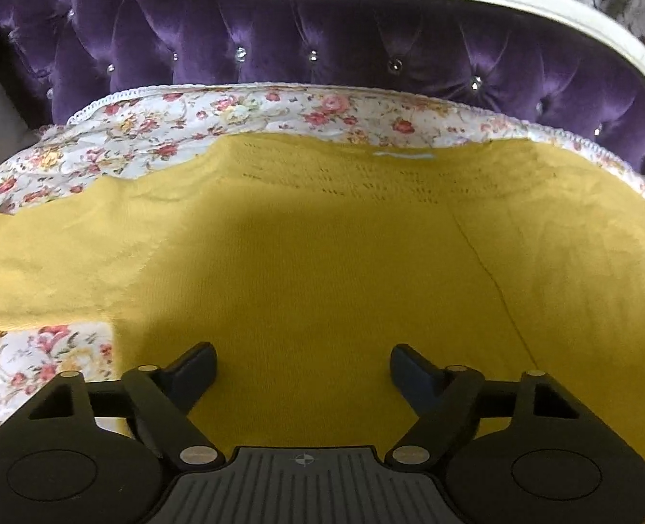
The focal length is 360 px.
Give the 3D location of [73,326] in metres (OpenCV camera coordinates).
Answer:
(-0.137, 0.036, 0.162)

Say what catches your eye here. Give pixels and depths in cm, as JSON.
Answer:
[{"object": "purple tufted headboard", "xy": [308, 32], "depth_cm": 36.4}]

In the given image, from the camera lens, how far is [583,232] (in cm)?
23.8

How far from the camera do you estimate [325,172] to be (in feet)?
0.842

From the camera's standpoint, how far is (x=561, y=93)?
0.329m

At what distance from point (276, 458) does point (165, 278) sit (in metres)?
0.149

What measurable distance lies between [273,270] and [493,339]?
12.4 centimetres

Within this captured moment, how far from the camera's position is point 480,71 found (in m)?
0.345

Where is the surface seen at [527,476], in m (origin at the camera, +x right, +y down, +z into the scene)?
(0.038, 0.039, 0.050)

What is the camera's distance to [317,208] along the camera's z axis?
9.03 inches

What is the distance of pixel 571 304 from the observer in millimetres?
191

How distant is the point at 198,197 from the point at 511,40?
0.379 metres

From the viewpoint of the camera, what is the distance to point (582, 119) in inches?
13.33

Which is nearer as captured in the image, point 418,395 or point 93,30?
point 418,395

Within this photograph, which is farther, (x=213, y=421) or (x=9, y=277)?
(x=9, y=277)

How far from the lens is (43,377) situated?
0.135 meters

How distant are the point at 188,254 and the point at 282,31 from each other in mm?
324

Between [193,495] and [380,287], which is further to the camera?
[380,287]
